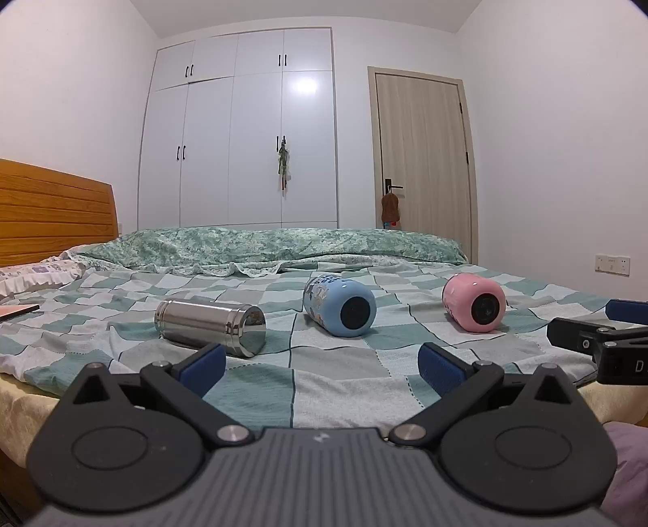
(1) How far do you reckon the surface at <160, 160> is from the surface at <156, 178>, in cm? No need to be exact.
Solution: roughly 17 centimetres
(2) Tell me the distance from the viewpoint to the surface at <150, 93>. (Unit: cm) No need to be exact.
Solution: roughly 209 centimetres
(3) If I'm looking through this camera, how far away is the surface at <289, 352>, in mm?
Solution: roughly 345 millimetres
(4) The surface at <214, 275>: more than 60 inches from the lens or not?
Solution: nope
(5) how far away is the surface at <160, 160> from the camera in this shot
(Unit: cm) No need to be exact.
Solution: roughly 218 centimetres
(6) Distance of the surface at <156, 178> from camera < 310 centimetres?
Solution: yep
